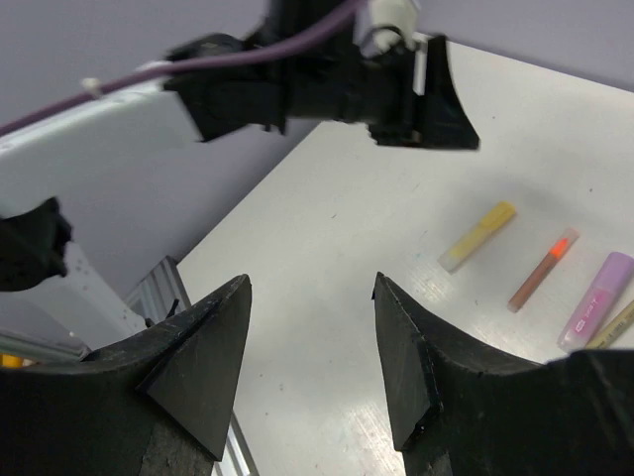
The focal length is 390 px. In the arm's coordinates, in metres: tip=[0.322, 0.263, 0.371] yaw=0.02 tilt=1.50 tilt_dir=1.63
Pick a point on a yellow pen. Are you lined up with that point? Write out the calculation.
Yellow pen: at (493, 220)
Going straight down, the gripper lands at: (489, 425)
Error right in the picture ≈ 0.061 m
Error up in the picture ≈ 0.236 m
Picture right, in the arm's axes = (cos(yaw), sin(yaw)) = (cos(0.02), sin(0.02)) = (1.000, 0.020)
Picture up, in the arm's axes = (-sin(yaw), cos(yaw)) = (-0.020, 1.000)
Move = error right · picture right + error up · picture up = 0.061 · (1.000, 0.020) + 0.236 · (-0.020, 1.000) = (0.056, 0.237) m
New position = tip + move = (0.322, 0.263) + (0.056, 0.237) = (0.378, 0.500) m
Length of the move = √(0.056² + 0.237²) = 0.244 m
Lined up (within 0.02 m)? 0.244 ≥ 0.02, so no
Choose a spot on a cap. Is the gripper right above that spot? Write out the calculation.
Cap: at (615, 273)
Going straight down, the gripper lands at: (489, 425)
Error right in the picture ≈ 0.159 m
Error up in the picture ≈ 0.129 m
Picture right, in the arm's axes = (cos(yaw), sin(yaw)) = (cos(0.02), sin(0.02)) = (1.000, 0.020)
Picture up, in the arm's axes = (-sin(yaw), cos(yaw)) = (-0.020, 1.000)
Move = error right · picture right + error up · picture up = 0.159 · (1.000, 0.020) + 0.129 · (-0.020, 1.000) = (0.156, 0.132) m
New position = tip + move = (0.322, 0.263) + (0.156, 0.132) = (0.478, 0.395) m
Length of the move = √(0.156² + 0.132²) = 0.204 m
Lined up (within 0.02 m)? 0.204 ≥ 0.02, so no
